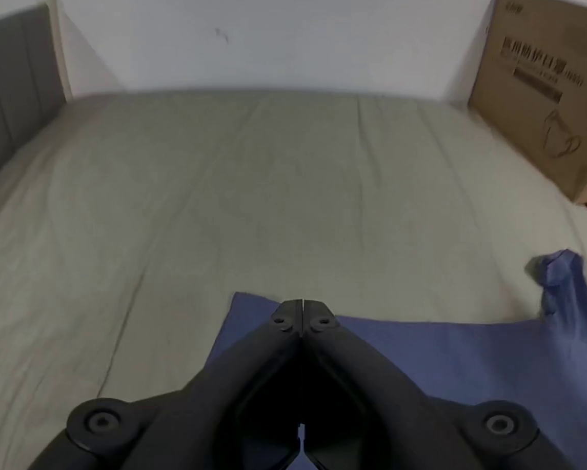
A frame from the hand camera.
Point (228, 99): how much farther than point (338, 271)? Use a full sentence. The range offset of point (228, 99) beyond point (338, 271) is 0.365m.
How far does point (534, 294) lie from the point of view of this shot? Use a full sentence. Relative to the camera, point (534, 294) sits at a depth of 0.348m.
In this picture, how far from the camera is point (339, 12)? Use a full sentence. The z-distance from the camera to point (339, 12) is 0.674m.
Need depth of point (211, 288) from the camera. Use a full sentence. The z-distance from the camera to point (211, 288) is 0.345m.
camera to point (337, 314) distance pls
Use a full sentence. From the look of it, point (337, 314) is 0.333m from the camera.
